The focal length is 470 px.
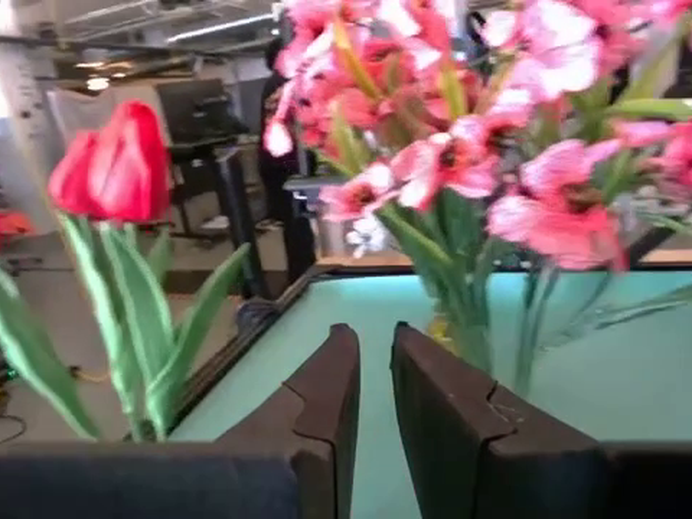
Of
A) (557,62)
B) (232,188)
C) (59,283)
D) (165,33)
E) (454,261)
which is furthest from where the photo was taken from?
(165,33)

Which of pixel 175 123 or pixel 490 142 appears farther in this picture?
pixel 175 123

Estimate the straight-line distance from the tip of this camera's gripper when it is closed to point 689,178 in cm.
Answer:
11.4

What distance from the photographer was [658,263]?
0.756 metres

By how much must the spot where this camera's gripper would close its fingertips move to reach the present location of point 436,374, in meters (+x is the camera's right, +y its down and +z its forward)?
(0.008, -0.001, -0.030)

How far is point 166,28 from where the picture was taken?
17.275 feet

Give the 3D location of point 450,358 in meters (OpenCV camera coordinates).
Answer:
(0.019, 0.018, 0.087)

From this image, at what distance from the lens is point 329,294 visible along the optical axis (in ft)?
2.759

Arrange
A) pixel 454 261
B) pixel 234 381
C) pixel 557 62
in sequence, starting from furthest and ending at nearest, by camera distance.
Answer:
pixel 234 381
pixel 454 261
pixel 557 62

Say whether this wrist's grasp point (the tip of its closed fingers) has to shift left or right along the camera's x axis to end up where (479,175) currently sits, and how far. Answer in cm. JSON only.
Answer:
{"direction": "right", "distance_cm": 3.7}

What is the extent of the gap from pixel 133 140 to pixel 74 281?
4.378 m

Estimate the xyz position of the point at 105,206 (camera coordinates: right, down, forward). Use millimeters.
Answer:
(-93, -20, 177)

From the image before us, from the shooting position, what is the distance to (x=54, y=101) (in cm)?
519.9

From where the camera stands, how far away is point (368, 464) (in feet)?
1.467

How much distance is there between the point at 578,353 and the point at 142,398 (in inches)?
20.30

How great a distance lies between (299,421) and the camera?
0.204ft

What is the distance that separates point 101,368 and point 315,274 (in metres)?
2.120

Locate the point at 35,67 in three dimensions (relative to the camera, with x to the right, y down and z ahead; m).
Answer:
(-3.562, -2.206, 5.223)

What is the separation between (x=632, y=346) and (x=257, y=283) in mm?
2384

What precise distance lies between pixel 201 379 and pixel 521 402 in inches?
23.50

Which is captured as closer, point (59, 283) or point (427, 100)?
point (427, 100)

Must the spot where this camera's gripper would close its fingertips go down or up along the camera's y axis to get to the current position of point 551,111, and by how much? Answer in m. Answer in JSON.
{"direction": "up", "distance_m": 0.072}

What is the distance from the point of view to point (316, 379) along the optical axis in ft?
0.248

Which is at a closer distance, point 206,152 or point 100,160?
point 100,160

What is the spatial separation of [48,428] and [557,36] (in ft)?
8.263

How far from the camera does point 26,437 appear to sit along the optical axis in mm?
2016

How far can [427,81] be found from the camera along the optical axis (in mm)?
190
